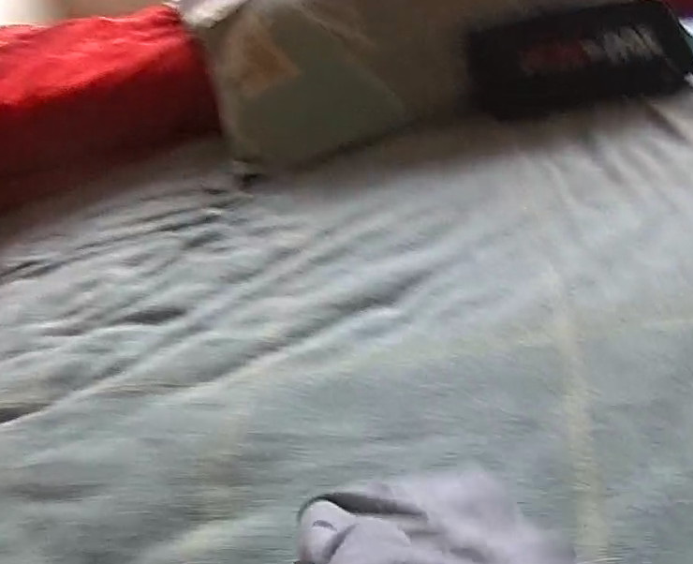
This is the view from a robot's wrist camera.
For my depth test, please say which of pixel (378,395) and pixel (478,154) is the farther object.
pixel (478,154)
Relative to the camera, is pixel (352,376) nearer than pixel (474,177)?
yes
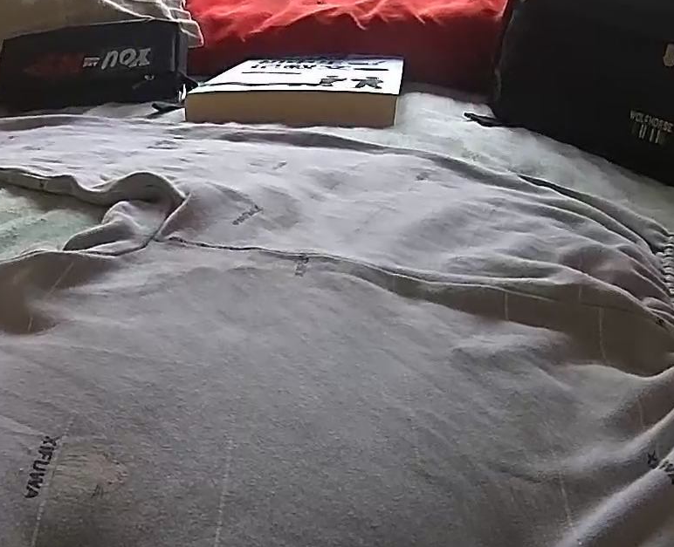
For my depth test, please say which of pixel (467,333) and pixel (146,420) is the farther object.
pixel (467,333)
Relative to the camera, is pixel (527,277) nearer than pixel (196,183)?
yes
